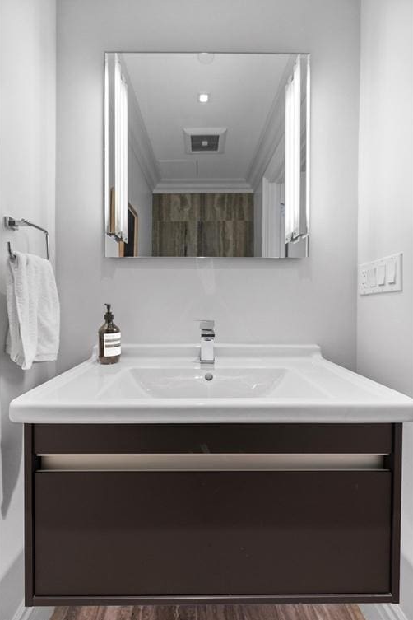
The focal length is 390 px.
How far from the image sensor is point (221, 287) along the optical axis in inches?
57.6

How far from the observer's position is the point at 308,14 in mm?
1452

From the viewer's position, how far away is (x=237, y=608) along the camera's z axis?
1338 millimetres

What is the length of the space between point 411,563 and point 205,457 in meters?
0.74

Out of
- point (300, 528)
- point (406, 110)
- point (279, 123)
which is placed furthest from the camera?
point (279, 123)

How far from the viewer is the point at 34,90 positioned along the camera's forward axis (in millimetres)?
1268

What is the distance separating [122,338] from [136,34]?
1.13 meters

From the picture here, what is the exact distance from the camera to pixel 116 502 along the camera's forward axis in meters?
0.79

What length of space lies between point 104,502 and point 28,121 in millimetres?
1130

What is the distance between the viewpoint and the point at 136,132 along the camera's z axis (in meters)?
1.45

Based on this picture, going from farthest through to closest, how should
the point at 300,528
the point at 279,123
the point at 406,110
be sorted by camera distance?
the point at 279,123
the point at 406,110
the point at 300,528

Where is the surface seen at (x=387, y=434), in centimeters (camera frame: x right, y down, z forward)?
(37, 26, 80)

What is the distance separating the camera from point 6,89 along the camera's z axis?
110 cm

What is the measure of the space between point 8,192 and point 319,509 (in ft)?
3.72

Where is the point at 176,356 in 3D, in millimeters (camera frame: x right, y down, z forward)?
(-109, 171, 1423)

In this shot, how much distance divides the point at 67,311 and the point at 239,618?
120 cm

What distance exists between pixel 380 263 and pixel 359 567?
0.85 metres

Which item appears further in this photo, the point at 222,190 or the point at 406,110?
the point at 222,190

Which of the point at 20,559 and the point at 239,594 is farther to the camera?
the point at 20,559

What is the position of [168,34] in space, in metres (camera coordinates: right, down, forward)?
(-0.14, -1.02, 1.45)

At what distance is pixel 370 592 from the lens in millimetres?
799

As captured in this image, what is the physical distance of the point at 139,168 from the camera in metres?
1.46

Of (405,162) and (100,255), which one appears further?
(100,255)
